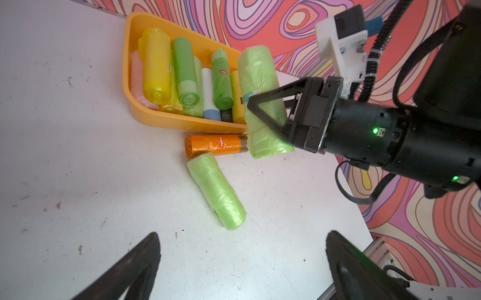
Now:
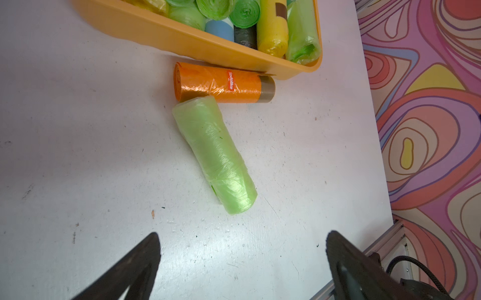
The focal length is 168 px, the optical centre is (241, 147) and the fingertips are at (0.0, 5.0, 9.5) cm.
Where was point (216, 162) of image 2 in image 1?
[216, 193]
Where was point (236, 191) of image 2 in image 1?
[231, 211]
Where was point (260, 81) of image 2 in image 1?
[239, 139]
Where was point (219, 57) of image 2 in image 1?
[212, 129]
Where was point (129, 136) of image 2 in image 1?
[160, 183]
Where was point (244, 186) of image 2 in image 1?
[236, 207]
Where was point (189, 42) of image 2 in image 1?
[194, 124]
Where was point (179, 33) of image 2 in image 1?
[188, 121]
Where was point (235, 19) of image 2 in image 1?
[219, 106]
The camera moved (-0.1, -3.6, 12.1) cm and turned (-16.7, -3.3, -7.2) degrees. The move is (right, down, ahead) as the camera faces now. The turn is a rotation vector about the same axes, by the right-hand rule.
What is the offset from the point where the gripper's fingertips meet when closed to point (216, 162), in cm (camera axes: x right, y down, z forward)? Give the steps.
In image 1: (216, 193)
Lens distortion: small, but non-square pixels can throw off triangulation
Depth by eye ≈ 19.7 cm
Right of the camera = (x − centre x) × depth ÷ focal length = (216 − 241) × 19.7 ÷ 168 = -2.9 cm
Down from the camera = (y − centre y) × depth ÷ focal length = (162 − 147) × 19.7 ÷ 168 = 1.8 cm
From the fingertips = (right, down, depth) − fingertips = (-2.9, 1.8, 19.7) − (0.0, 5.0, 9.5) = (-2.9, -3.2, 10.2) cm
Would the fingertips close on that exact spot? no
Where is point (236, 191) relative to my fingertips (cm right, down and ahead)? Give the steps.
In image 1: (231, 211)
Lens distortion: small, but non-square pixels can throw off triangulation
Depth by eye ≈ 20.7 cm
Right of the camera ≈ -0.6 cm
Down from the camera ≈ 5.1 cm
From the fingertips = (right, down, depth) − fingertips = (-0.6, 5.1, 20.7) − (0.0, 5.0, 9.5) = (-0.6, 0.1, 11.2) cm
Would the fingertips close on that exact spot? no
